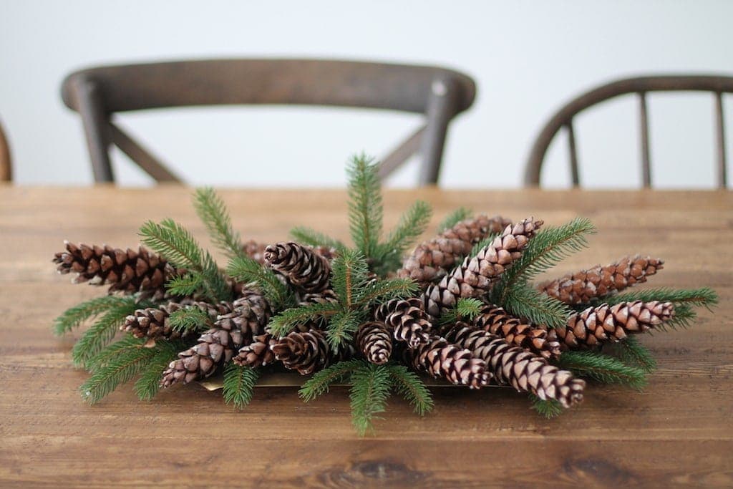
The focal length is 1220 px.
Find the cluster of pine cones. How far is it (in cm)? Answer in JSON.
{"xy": [393, 317], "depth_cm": 101.6}
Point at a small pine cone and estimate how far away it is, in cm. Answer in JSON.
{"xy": [519, 366], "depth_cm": 96.0}
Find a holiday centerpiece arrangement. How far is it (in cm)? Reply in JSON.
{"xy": [366, 309], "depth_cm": 103.8}
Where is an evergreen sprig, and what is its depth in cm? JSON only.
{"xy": [545, 253], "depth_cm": 103.8}
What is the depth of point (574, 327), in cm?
101.9
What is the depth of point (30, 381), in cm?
106.3
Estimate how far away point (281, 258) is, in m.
1.000
